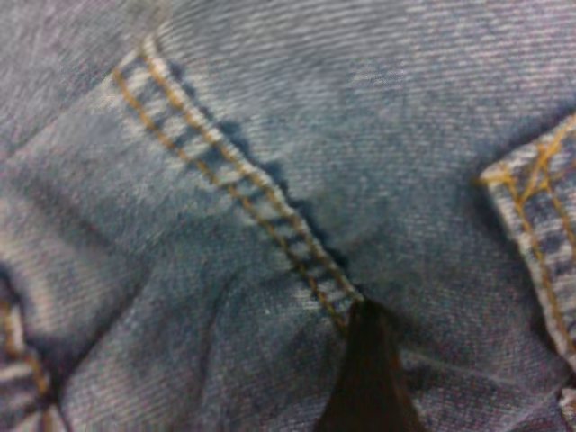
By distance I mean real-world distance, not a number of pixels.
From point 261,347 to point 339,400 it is 1 in.
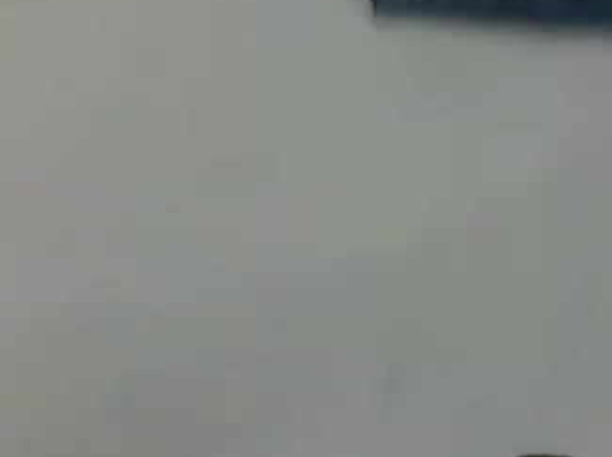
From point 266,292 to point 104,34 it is 5 in.
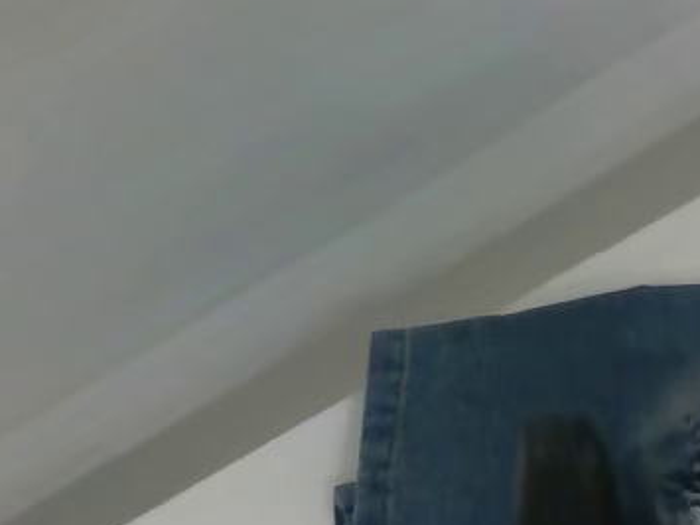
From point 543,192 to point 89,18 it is 11 in.
